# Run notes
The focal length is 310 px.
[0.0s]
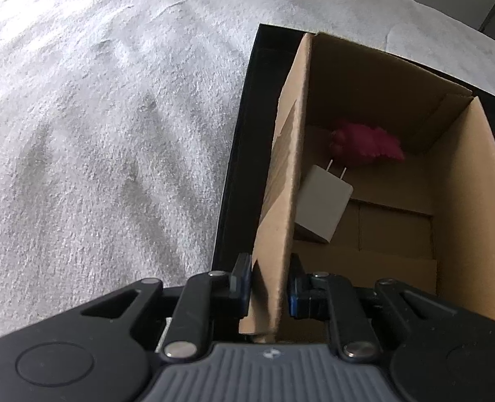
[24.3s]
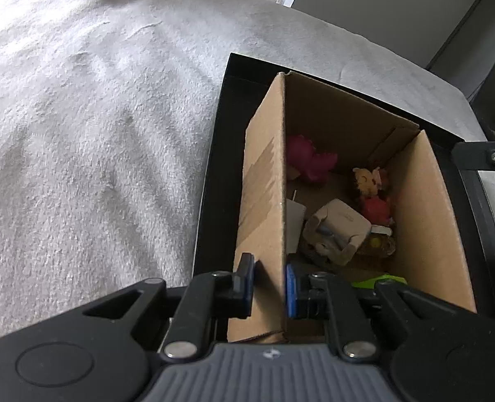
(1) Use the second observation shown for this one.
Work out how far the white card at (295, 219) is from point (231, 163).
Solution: 0.089 m.
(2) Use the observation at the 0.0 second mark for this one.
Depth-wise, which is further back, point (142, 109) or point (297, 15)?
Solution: Point (297, 15).
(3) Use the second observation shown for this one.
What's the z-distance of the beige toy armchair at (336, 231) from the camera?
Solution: 0.226 m.
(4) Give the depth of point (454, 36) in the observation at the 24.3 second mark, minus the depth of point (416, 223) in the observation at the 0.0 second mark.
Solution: 1.079 m.
